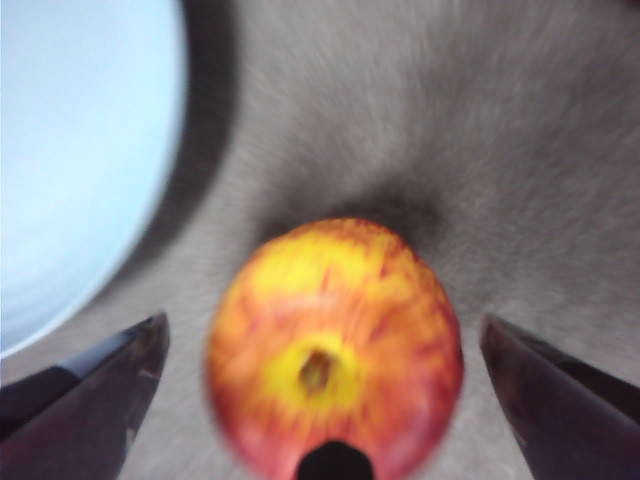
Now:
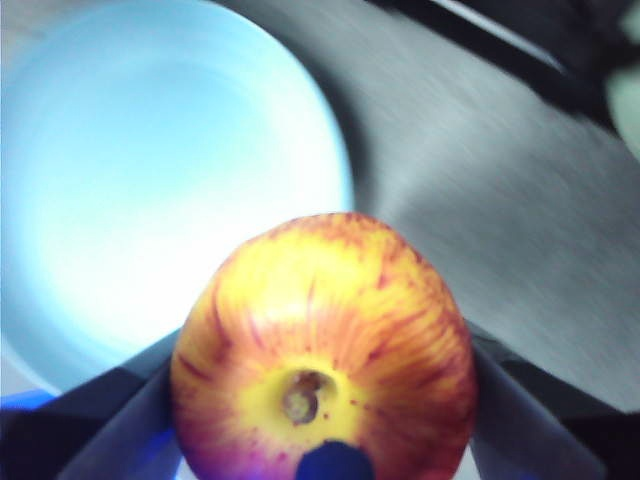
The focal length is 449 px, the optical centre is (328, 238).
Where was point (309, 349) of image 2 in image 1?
moved
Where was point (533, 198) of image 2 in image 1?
[437, 41]
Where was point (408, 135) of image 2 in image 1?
out of view
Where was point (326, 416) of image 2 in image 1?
moved
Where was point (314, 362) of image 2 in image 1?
moved
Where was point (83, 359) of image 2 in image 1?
out of view
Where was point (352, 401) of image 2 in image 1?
moved
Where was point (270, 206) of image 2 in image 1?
[85, 82]
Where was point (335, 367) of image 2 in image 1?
moved
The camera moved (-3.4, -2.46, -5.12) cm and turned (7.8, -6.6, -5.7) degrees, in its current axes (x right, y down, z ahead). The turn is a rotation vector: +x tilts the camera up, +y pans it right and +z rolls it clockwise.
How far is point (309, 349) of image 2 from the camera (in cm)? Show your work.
Match in image 1: it moved, so can't triangulate
Estimated depth ≈ 8.2 cm
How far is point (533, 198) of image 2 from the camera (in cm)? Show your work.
Match in image 1: (437, 41)
Lens distortion: small
With the camera's turn undone = (437, 41) rotated by (-7.8, 6.6, 5.7) degrees = (503, 118)
Parallax in y = 118 − 198 = -80 px
Pixels from centre = 118 − 238 = -120 px
Depth = (focal length × move down − pixels from centre × move ahead) ÷ parallax = (449 × (-2.46) − (-120) × (-5.12)) ÷ (-80) = (-1104.54 − 614.4) ÷ (-80) = -1718.94 ÷ (-80) = 21.5 cm
